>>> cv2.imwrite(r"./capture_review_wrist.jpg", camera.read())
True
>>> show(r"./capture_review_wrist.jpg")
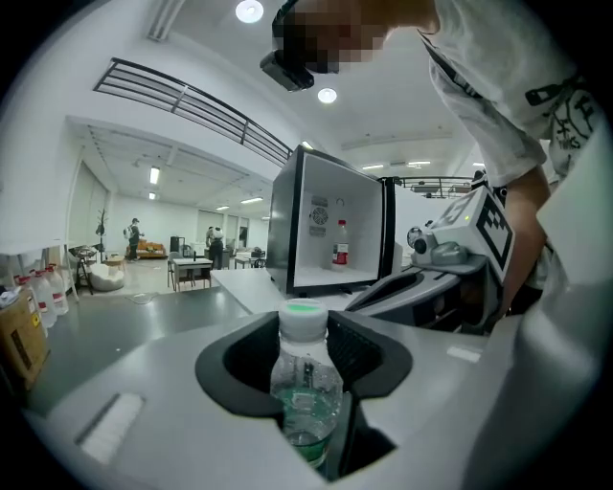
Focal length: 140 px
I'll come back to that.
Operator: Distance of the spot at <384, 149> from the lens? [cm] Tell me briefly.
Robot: Roughly 612 centimetres from the viewpoint.
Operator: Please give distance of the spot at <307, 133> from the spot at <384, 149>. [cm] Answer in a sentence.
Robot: I'd say 401 centimetres.
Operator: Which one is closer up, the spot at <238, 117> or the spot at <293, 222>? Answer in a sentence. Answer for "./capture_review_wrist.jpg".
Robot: The spot at <293, 222> sits closer.
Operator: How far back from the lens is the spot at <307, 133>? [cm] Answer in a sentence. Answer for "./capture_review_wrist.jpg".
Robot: It's roughly 546 centimetres from the lens.
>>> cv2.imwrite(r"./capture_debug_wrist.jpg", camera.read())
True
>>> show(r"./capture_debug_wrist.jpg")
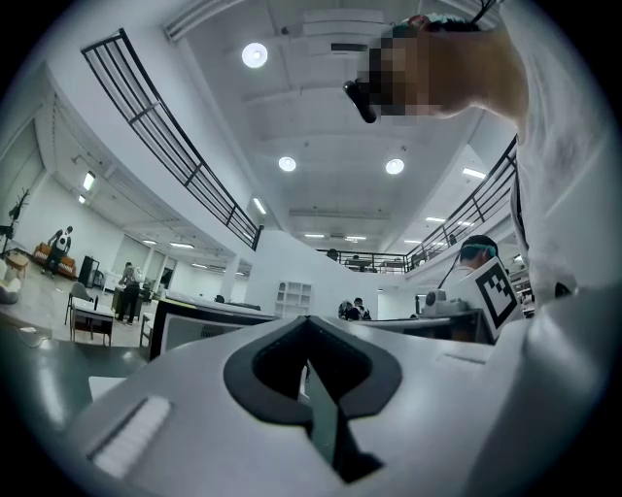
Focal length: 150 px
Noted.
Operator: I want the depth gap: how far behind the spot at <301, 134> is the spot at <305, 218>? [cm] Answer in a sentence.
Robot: The spot at <305, 218> is 396 centimetres farther back.
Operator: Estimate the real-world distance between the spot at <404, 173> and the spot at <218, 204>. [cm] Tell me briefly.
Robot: Somewhere around 662 centimetres.
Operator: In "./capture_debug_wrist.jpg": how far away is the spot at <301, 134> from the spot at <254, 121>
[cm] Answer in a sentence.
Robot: The distance is about 164 centimetres.
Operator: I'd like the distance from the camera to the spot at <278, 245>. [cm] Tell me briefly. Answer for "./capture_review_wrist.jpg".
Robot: Looks like 53 centimetres.
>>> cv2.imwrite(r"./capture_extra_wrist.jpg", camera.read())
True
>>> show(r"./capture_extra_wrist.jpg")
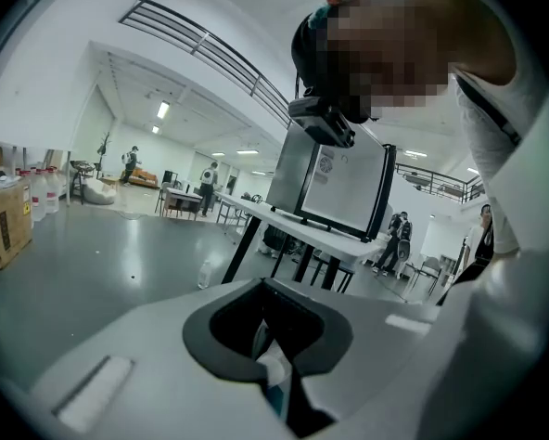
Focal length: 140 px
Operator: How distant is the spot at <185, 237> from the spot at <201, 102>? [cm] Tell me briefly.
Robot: 319 centimetres or so.
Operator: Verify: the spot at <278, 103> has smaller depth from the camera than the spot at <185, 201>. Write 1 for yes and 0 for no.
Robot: 0
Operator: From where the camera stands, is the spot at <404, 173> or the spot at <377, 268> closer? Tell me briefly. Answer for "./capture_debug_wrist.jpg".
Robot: The spot at <404, 173>, it seems.
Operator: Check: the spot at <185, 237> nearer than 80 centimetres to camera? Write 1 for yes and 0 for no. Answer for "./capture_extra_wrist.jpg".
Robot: 0
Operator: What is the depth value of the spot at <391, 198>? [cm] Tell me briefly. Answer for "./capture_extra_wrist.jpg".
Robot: Maybe 400 centimetres.
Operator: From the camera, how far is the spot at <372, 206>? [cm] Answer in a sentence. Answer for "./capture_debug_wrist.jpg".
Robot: It's about 662 centimetres away.
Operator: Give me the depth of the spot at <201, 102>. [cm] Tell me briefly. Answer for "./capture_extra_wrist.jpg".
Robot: Estimated at 246 centimetres.
